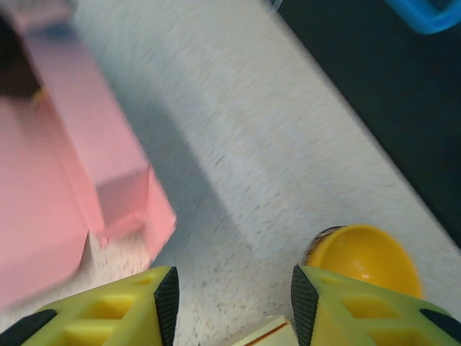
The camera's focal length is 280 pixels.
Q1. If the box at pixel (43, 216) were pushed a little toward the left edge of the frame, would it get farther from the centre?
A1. yes

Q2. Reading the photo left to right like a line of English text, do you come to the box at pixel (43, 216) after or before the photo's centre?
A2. before

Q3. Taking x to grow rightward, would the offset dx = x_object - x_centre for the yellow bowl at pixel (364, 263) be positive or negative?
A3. positive

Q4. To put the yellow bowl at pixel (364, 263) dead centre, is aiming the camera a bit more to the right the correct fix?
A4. yes

